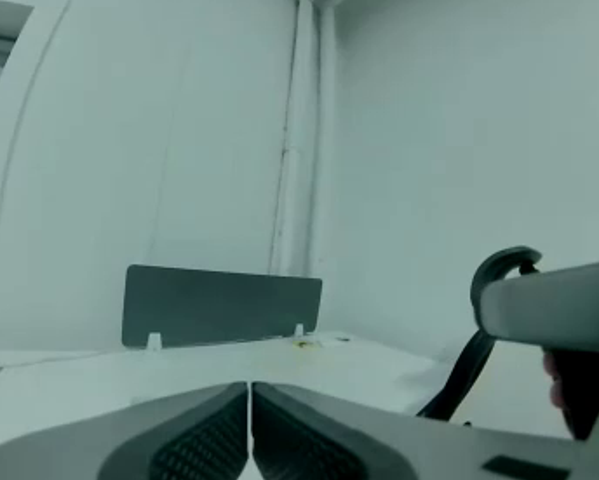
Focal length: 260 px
<question>Which is closer to the camera if you compare point x=262, y=225 and point x=124, y=122?</question>
<answer>Point x=124, y=122</answer>
<question>Which is closer to the camera if you compare point x=68, y=233 and point x=63, y=386?</question>
<answer>Point x=63, y=386</answer>
<question>Which is closer to the camera if you compare point x=314, y=108 and point x=462, y=294?</question>
<answer>Point x=462, y=294</answer>
<question>Check: point x=199, y=176 nearer than 10in to camera? Yes or no?</question>
<answer>No</answer>
<question>What's the as-the-crow-flies distance from point x=262, y=225 to point x=124, y=122? Measure in inches. Roughly is fine.</question>
<answer>25in</answer>
